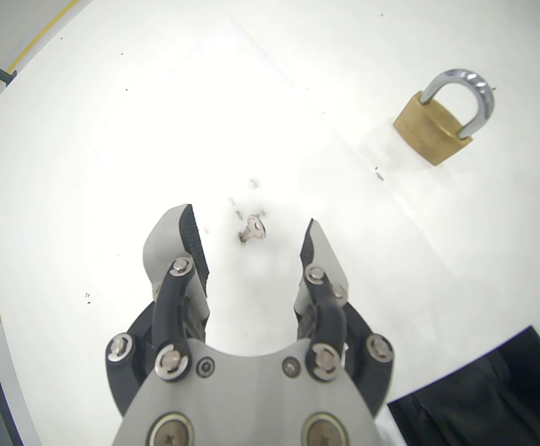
The estimated depth of the small silver key located at (253, 228) from the camera is 16.5 centimetres.
The range from the camera to the brass padlock located at (439, 126) is 12.5 centimetres.
Seen from the camera, the spot at pixel (58, 287) lies at a depth of 20.6 centimetres.
The distance from the camera to the spot at pixel (286, 307) is 15.6 centimetres.
Comparing the spot at pixel (441, 85) and the spot at pixel (388, 48), the smaller distance from the camera belongs to the spot at pixel (441, 85).
Between the spot at pixel (157, 123) and the spot at pixel (473, 289), the one closer to the camera is the spot at pixel (473, 289).
